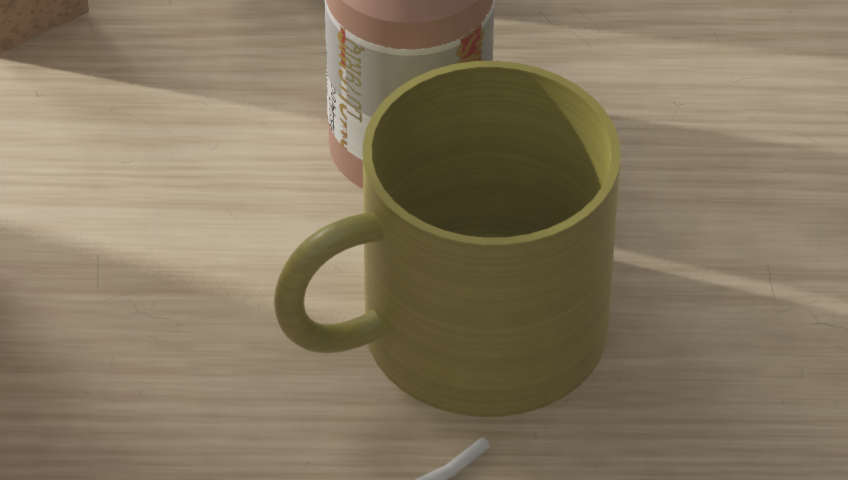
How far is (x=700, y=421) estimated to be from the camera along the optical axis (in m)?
1.063

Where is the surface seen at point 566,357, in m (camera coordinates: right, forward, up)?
(0.048, 1.055, -0.039)

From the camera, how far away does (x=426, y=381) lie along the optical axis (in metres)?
1.059

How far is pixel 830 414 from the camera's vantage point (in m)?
1.065

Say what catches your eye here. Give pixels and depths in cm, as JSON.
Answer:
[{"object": "mug", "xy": [473, 291], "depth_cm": 101.8}]

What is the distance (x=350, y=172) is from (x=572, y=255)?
0.466 ft

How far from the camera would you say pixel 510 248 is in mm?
1003

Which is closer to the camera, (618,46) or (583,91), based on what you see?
(583,91)

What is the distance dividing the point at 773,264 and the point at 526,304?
0.414 ft

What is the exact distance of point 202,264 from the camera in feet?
3.644

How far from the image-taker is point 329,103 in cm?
112.8

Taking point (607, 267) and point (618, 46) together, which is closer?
point (607, 267)

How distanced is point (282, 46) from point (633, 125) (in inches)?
5.38

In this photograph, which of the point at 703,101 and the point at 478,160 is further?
the point at 703,101

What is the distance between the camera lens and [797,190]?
1136 mm

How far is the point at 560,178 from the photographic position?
108.2cm

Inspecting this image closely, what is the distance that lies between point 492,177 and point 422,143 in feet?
0.114

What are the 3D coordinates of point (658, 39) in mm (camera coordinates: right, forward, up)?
(88, 1190, 76)
